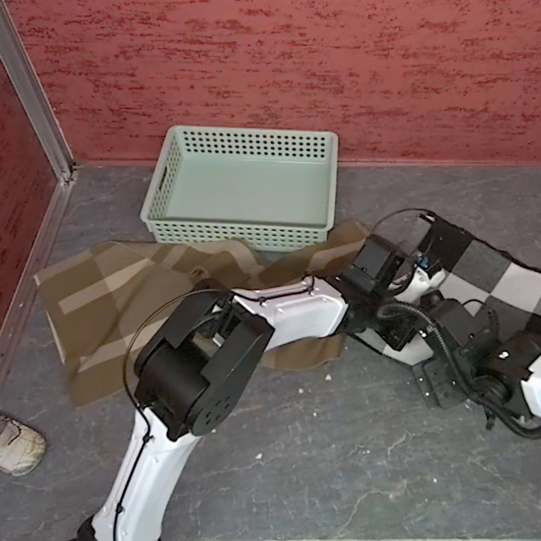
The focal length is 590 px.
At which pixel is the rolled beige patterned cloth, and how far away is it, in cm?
(13, 445), 83.8 cm
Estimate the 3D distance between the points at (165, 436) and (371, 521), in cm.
38.2
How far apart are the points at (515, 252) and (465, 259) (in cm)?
9.7
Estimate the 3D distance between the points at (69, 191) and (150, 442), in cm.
78.7
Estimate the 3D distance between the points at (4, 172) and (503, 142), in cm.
95.9
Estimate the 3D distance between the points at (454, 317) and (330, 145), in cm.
56.9
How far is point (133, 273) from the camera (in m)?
1.06
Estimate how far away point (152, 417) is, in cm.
58.0
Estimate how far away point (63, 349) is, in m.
0.97
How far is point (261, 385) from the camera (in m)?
0.93
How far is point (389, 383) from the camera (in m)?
0.94
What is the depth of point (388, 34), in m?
1.02
